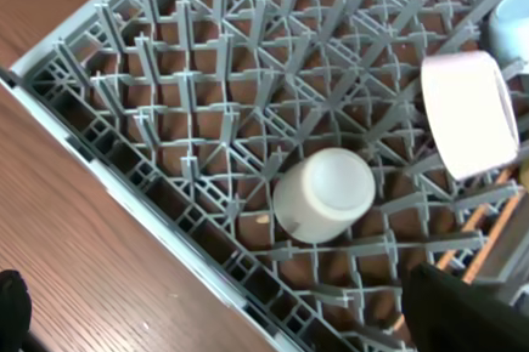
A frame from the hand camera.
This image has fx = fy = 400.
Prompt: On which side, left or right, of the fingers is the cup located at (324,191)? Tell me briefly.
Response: Easy: right.

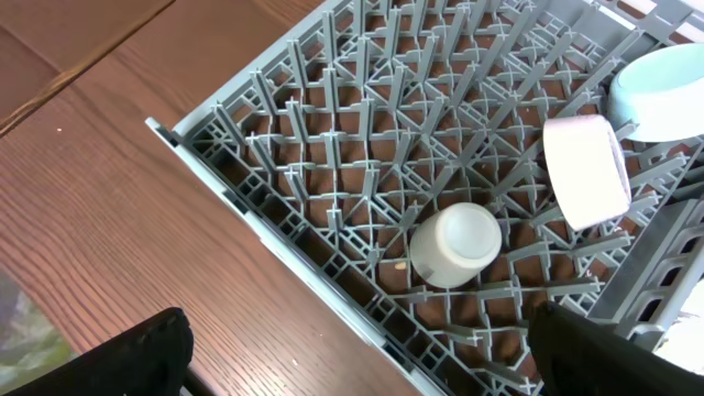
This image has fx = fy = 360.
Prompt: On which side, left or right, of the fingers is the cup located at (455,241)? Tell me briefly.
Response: Easy: right.

